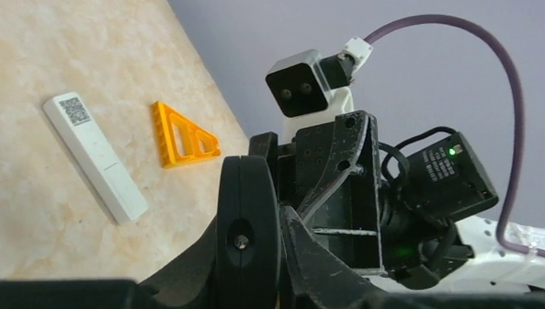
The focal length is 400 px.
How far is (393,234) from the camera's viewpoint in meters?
0.325

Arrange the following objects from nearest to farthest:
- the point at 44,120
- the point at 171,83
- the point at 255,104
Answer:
the point at 44,120 < the point at 171,83 < the point at 255,104

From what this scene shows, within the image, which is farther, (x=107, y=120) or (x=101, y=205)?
(x=107, y=120)

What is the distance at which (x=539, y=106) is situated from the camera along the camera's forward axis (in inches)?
26.73

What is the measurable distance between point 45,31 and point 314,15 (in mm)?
444

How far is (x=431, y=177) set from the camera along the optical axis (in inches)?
11.93

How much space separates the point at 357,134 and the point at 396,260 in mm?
154

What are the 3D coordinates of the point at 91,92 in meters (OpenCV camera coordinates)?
(-0.216, -0.074, 0.466)

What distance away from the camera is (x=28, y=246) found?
33.0 cm

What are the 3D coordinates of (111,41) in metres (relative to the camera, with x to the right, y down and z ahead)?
(-0.219, -0.153, 0.535)

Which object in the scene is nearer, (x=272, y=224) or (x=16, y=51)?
(x=272, y=224)

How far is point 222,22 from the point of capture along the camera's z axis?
761 mm

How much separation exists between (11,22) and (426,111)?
64.0 cm

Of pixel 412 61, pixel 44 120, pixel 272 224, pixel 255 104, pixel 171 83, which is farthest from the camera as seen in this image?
pixel 255 104

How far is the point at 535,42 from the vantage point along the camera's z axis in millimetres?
648

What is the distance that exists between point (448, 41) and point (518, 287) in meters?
0.412

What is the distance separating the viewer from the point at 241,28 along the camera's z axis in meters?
0.756

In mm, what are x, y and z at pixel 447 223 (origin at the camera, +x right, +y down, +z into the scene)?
(142, 56, 326)

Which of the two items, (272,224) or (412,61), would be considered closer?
(272,224)

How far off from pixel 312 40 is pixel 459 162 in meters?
0.491

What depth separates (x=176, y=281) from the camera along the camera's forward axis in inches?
3.18

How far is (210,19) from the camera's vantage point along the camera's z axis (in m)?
0.765

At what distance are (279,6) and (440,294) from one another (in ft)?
2.441
